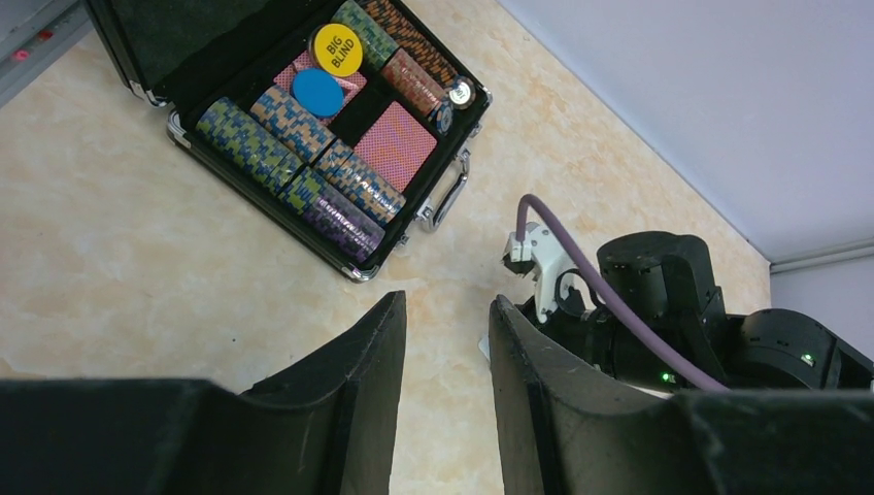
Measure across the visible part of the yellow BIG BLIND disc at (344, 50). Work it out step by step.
Actual span ≈ 5.0 cm
Endpoints: (312, 50), (362, 50)
Apparent span = 362 - 312 = 50 px
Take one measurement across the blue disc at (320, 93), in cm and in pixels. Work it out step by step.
Actual span ≈ 5.1 cm
Endpoints: (299, 72), (338, 112)
Apparent span = √((338 - 299)² + (112 - 72)²) = 56 px
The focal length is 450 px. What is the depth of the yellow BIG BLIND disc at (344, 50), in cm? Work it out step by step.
Depth = focal length · actual span / apparent span = 450 · 5.0 / 50 = 45.0 cm
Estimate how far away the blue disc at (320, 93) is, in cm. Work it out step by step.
Depth = focal length · actual span / apparent span = 450 · 5.1 / 56 = 41.0 cm
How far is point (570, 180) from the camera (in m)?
0.65
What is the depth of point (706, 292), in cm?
30.0
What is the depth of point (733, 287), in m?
0.84
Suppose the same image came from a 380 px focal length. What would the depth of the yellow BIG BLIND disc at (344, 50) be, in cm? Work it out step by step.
Depth = focal length · actual span / apparent span = 380 · 5.0 / 50 = 38.0 cm
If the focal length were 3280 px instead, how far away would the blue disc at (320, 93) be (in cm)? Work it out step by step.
Depth = focal length · actual span / apparent span = 3280 · 5.1 / 56 = 298.7 cm
